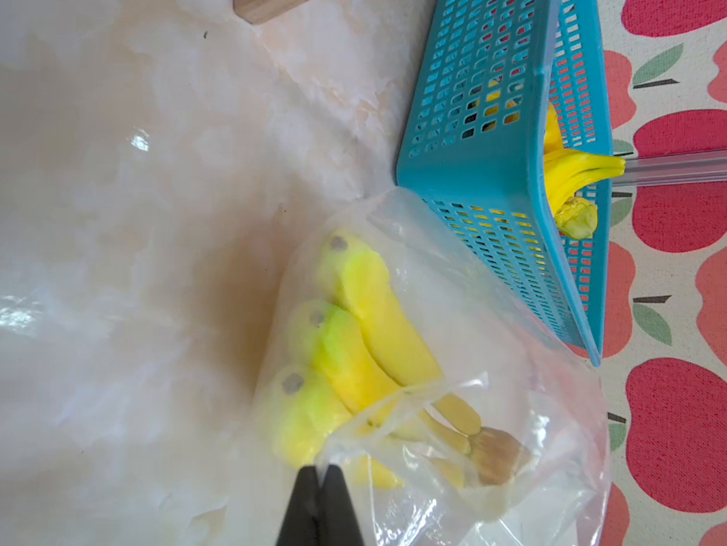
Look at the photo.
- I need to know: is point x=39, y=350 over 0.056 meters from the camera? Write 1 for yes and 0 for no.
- 1
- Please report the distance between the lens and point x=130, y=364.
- around 14.5 centimeters
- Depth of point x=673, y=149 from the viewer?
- around 68.9 centimeters
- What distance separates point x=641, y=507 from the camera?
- around 63.9 centimeters
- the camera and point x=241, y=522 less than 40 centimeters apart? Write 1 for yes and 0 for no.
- 1
